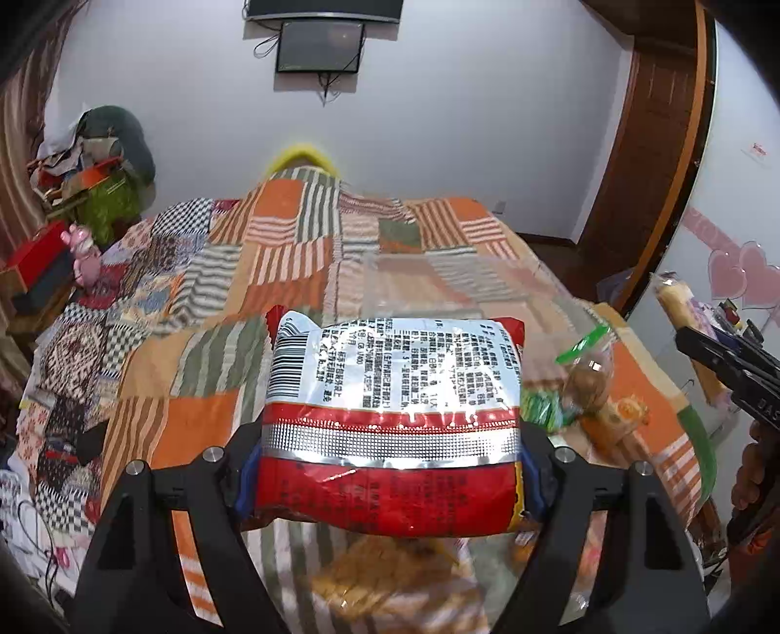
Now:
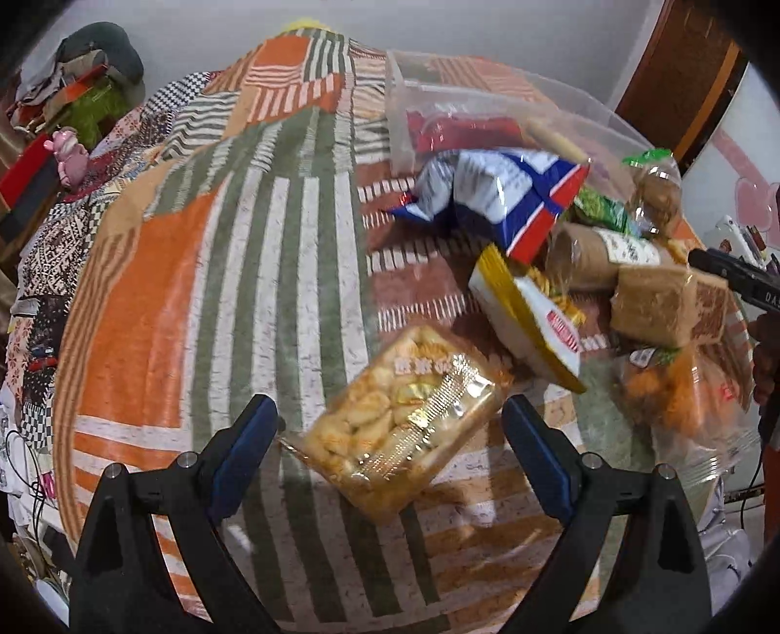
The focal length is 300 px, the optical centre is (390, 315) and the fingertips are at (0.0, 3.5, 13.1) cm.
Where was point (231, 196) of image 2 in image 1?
[246, 412]
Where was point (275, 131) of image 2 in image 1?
[274, 344]
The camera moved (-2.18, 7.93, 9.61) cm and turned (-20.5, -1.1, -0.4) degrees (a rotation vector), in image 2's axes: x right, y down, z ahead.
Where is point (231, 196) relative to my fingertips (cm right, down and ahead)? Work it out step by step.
Match in image 1: (246, 412)
Lens distortion: too large to triangulate
Depth by eye ≈ 18.0 cm
Right of the camera ≈ -11.3 cm
Down from the camera ≈ -8.5 cm
Offset = (right, down, depth) - fingertips = (-11.3, -8.5, 18.0) - (0.0, 3.5, 13.1) = (-11.3, -12.0, 4.9) cm
Between the fingers? no
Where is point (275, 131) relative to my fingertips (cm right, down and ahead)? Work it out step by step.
Match in image 1: (274, 344)
Lens distortion: too large to triangulate
Depth by eye ≈ 21.6 cm
Right of the camera ≈ -10.3 cm
Down from the camera ≈ -16.3 cm
Offset = (right, down, depth) - fingertips = (-10.3, -16.3, 21.6) - (0.0, 3.5, 13.1) = (-10.3, -19.8, 8.5) cm
Between the fingers? no
